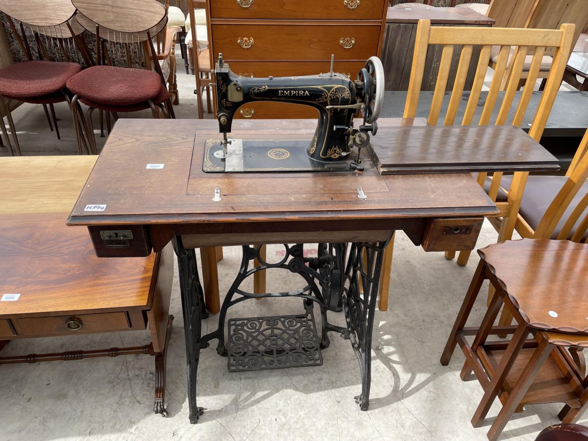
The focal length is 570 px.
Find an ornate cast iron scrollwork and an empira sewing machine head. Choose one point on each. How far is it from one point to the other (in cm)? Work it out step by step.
Ornate cast iron scrollwork: at (191, 317), depth: about 171.1 cm
Empira sewing machine head: at (304, 92), depth: about 147.2 cm
Gap across the image: about 70.9 cm
Depth gap = 171.1 - 147.2 = 23.9 cm
Straight-line distance = sqrt(gap across the image^2 + depth gap^2) = sqrt(70.9^2 + 23.9^2) = 74.8 cm
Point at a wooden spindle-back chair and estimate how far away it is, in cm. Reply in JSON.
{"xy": [485, 116], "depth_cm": 190.7}
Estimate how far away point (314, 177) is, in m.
1.497
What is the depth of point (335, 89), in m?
1.465
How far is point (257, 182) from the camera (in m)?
1.468
